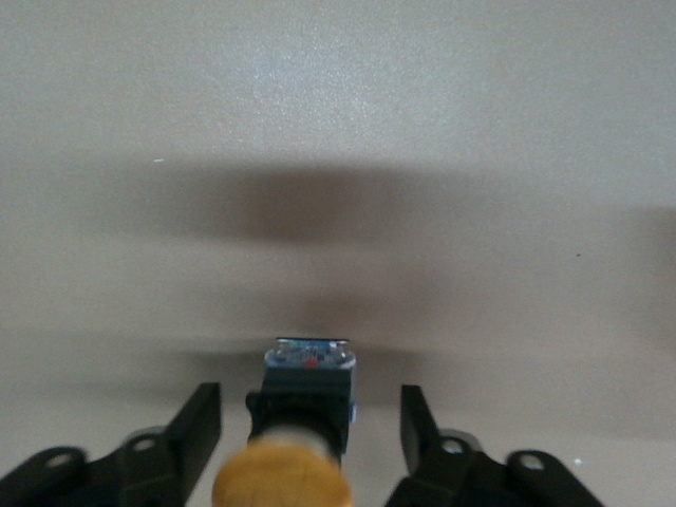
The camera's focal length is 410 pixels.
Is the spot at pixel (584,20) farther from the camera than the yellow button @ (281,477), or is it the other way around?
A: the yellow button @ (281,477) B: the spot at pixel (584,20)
B
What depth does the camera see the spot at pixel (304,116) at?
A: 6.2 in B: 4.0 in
A
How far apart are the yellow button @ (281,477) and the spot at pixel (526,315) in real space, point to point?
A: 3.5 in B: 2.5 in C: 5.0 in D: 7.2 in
C
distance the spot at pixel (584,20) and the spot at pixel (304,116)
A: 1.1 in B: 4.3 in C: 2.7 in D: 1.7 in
B
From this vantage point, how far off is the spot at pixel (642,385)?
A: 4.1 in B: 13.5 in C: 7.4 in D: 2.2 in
C
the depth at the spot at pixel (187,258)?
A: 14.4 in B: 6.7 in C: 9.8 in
B
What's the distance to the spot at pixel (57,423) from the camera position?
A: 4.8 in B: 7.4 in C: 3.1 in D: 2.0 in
B
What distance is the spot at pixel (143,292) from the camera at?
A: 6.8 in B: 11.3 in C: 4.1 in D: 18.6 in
A
